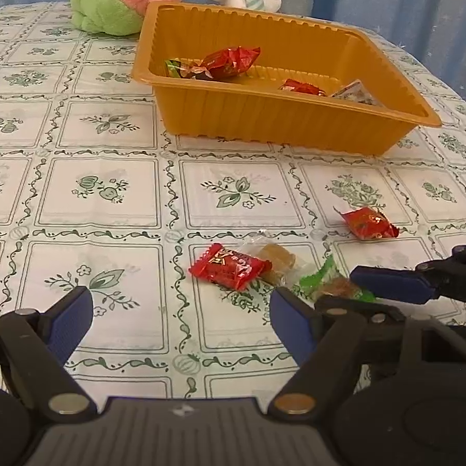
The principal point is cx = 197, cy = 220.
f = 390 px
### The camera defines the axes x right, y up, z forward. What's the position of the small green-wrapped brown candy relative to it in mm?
(80, -48, 212)

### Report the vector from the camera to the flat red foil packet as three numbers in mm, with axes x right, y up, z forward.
(26, -38, 211)

